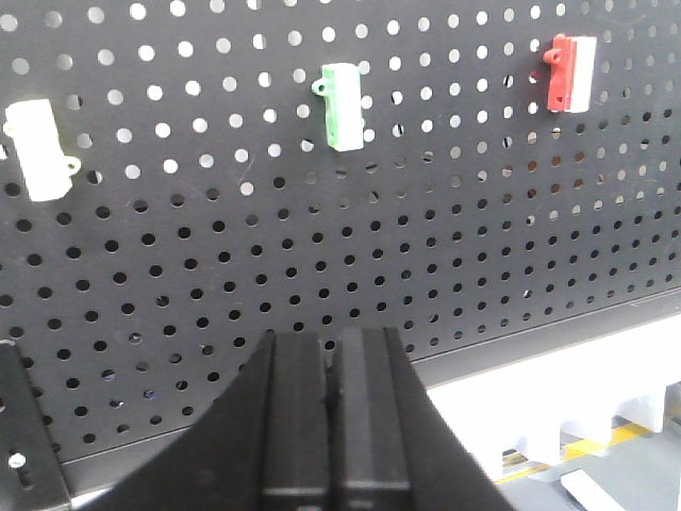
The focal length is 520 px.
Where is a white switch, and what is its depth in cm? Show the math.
Position in the image: (38, 150)
Opposite edges: (24, 101), (60, 197)
Size in the image = √((60 − 24)² + (197 − 101)²) = 103 px
Actual size ≈ 3.9 cm
Distance from the camera = focal length × actual size ÷ size in the image = 520 × 3.9 ÷ 103 = 19.7 cm
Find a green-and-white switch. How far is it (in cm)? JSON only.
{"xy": [343, 105], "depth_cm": 24.0}
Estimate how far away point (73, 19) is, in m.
0.211
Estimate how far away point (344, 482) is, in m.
0.069
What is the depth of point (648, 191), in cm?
33.8
